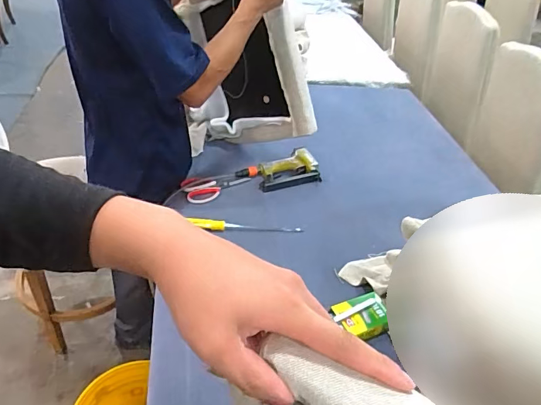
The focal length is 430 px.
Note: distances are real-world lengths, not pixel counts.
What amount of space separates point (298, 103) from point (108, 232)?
0.889 m

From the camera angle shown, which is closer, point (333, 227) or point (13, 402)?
point (333, 227)

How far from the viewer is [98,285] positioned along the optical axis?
181.8 cm

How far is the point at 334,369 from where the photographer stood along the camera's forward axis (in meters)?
0.284

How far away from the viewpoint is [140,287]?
1.339 meters

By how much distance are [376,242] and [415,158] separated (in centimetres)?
45.1

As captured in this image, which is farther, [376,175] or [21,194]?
[376,175]

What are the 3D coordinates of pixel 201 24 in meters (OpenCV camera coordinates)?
(-0.204, -0.524, 1.269)

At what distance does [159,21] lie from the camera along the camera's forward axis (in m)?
0.804

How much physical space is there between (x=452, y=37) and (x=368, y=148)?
94.7 cm

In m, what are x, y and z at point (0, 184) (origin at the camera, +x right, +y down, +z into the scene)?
(-0.195, -0.013, 0.308)

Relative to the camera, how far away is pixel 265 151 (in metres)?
1.339

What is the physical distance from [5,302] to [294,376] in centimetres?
175.9

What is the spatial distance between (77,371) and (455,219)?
1.342 metres

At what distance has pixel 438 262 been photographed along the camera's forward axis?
0.914 metres

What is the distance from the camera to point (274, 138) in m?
1.231

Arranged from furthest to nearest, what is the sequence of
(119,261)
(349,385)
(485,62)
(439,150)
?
1. (485,62)
2. (439,150)
3. (119,261)
4. (349,385)

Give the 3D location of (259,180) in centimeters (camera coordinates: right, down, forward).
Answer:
(-3.1, -6.2, 121.4)

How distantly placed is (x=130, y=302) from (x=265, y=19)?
970mm

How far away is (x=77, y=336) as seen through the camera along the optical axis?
1.674 m

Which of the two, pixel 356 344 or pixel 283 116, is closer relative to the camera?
pixel 356 344

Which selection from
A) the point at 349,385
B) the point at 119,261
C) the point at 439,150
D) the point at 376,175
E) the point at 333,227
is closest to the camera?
the point at 349,385

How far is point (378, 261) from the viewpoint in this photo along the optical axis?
1.012 meters
